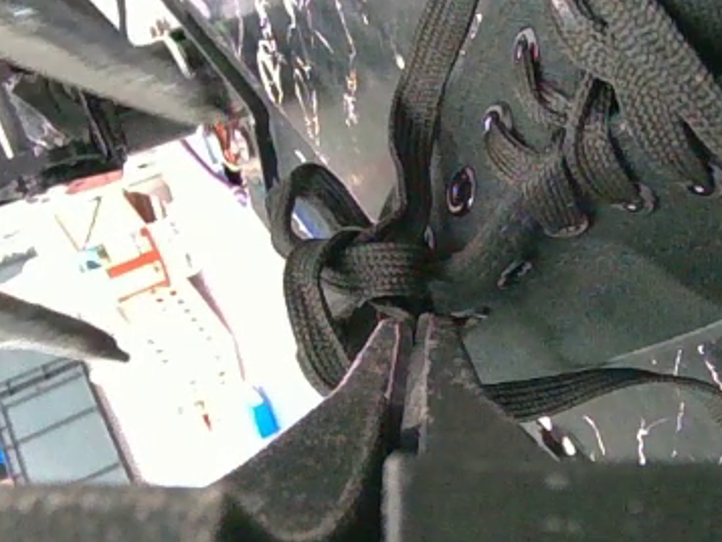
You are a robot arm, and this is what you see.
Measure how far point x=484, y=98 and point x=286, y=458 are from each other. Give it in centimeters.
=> roughly 9.1 centimeters
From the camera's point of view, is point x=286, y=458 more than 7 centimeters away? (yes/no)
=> yes
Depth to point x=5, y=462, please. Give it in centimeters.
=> Its depth is about 280.2 centimeters.
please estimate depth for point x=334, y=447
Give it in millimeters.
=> It's about 89 millimeters away.
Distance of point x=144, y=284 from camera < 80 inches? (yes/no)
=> yes
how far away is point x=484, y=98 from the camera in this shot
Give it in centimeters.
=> It's 15.8 centimeters away.
